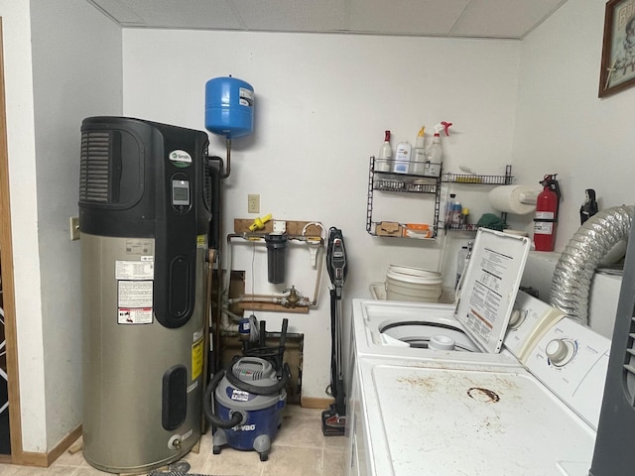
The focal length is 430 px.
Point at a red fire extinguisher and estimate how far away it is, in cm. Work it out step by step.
Position in the image: (547, 214)
Edge pixels: (543, 250), (551, 175)
Size in the image = sqrt((551 - 543)^2 + (250 - 175)^2) = 75 px
Physical size: about 33.9 cm
Depth = focal length * physical size / size in the image = 430 * 33.9 / 75 = 194.4 cm
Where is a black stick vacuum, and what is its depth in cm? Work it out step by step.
Position in the image: (337, 378)
Edge pixels: (335, 435), (337, 229)
Size in the image = sqrt((337 - 335)^2 + (435 - 229)^2) = 206 px
Physical size: about 112.9 cm
Depth = focal length * physical size / size in the image = 430 * 112.9 / 206 = 235.7 cm
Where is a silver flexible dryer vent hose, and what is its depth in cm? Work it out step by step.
Position in the image: (586, 260)
Edge pixels: (560, 309), (617, 206)
Size in the image = sqrt((617 - 560)^2 + (309 - 206)^2) = 118 px
Physical size: about 38.4 cm
Depth = focal length * physical size / size in the image = 430 * 38.4 / 118 = 139.9 cm
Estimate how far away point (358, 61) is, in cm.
239.2
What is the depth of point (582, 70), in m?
1.837
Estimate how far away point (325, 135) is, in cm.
244.0
